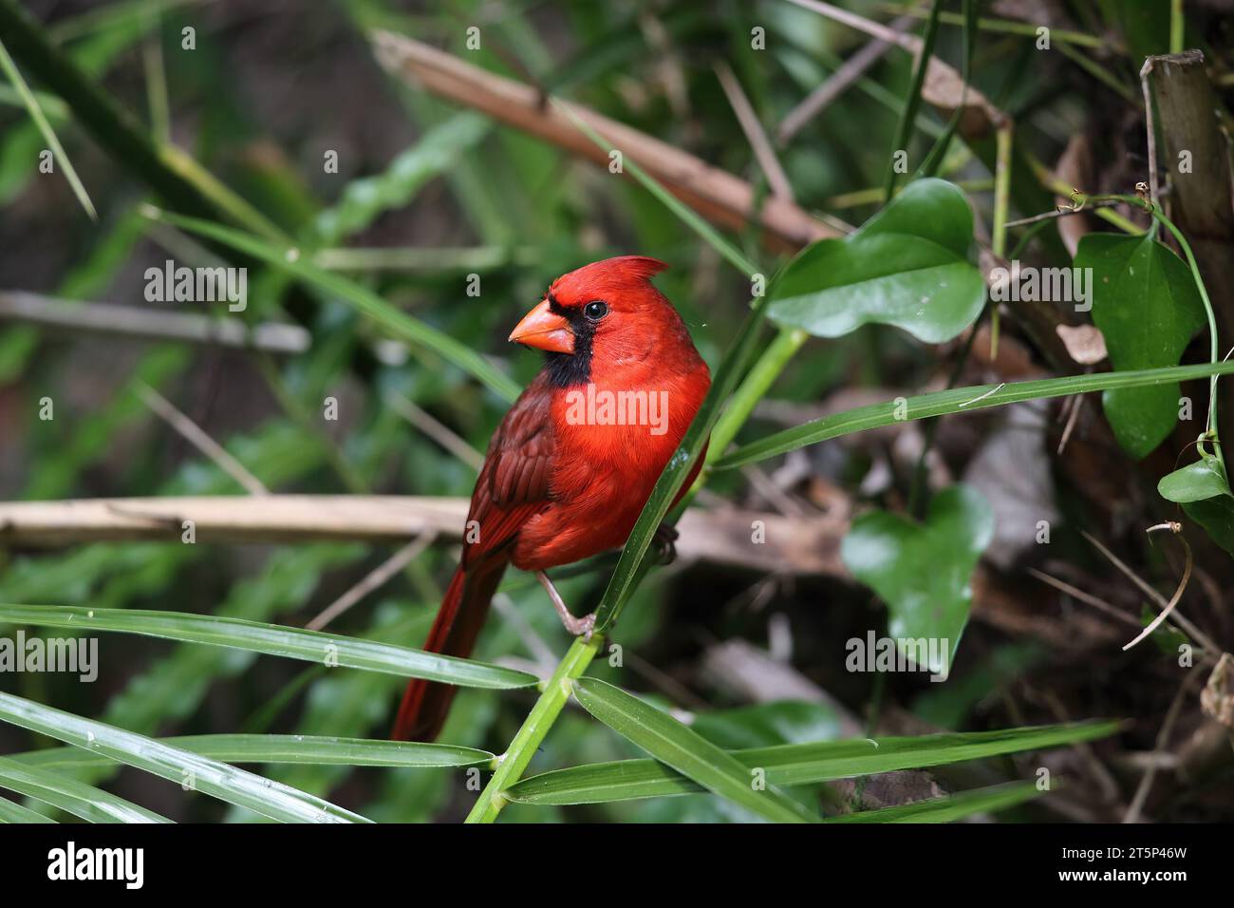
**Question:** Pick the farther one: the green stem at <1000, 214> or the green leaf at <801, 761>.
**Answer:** The green stem

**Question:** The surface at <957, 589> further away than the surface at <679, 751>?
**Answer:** Yes

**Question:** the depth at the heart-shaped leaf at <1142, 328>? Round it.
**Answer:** Approx. 62 cm

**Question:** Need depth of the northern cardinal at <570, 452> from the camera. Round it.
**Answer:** Approx. 63 cm

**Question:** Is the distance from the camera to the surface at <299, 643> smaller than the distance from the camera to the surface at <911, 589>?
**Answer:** Yes

